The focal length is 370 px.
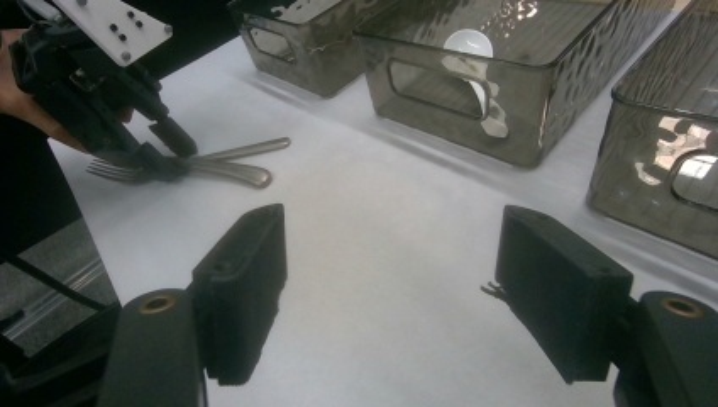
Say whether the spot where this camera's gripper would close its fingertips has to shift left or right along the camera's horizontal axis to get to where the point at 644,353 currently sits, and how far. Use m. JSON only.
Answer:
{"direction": "right", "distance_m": 0.038}

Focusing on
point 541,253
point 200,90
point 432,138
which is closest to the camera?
point 541,253

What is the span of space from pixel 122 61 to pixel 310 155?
0.149 metres

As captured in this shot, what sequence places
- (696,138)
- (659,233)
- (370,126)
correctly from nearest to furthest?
1. (696,138)
2. (659,233)
3. (370,126)

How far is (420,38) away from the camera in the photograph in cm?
33.7

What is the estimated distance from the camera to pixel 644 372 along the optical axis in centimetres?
6.1

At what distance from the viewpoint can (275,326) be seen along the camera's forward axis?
0.215 metres

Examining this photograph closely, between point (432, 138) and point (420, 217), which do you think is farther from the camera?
point (432, 138)

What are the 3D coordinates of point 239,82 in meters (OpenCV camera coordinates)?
(-0.144, -0.147, 0.445)

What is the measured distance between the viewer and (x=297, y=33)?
0.326 m

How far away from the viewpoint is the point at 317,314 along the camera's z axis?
21.4 centimetres

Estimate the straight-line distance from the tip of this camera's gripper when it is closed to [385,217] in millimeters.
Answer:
139

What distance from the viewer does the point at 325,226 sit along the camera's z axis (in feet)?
0.848

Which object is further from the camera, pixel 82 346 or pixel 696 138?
pixel 82 346

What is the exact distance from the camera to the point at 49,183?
47.23 inches

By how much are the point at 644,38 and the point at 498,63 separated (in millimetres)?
196

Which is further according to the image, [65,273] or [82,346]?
[65,273]

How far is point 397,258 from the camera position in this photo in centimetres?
22.7

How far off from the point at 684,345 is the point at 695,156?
0.144m

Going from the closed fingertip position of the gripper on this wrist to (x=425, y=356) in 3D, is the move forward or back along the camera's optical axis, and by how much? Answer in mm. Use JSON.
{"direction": "forward", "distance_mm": 72}

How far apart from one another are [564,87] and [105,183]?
0.404m

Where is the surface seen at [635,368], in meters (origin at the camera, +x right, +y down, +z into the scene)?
(0.048, 0.029, 0.063)

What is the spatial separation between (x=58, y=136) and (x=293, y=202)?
18.7 cm

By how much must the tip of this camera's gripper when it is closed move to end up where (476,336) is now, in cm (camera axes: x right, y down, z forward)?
(5.1, 6.0, 7.3)

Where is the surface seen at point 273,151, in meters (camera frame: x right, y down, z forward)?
(-0.077, -0.047, 0.333)

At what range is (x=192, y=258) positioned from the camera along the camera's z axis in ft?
0.880

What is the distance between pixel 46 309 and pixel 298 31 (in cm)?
138.0
